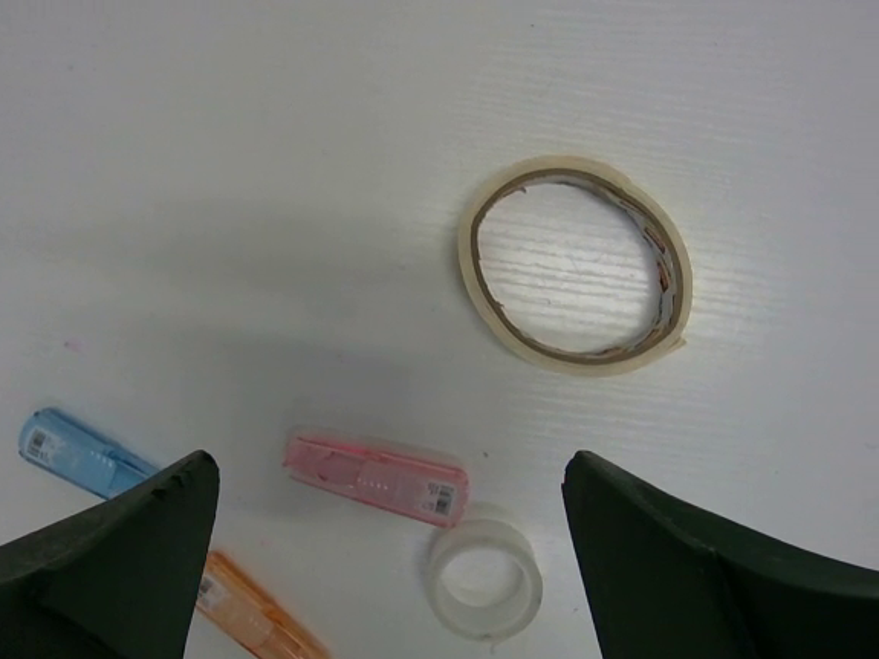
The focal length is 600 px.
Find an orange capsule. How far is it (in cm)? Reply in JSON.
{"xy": [231, 600], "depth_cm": 27.8}
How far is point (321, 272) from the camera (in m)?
0.26
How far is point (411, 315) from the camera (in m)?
0.26
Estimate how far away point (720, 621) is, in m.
0.08
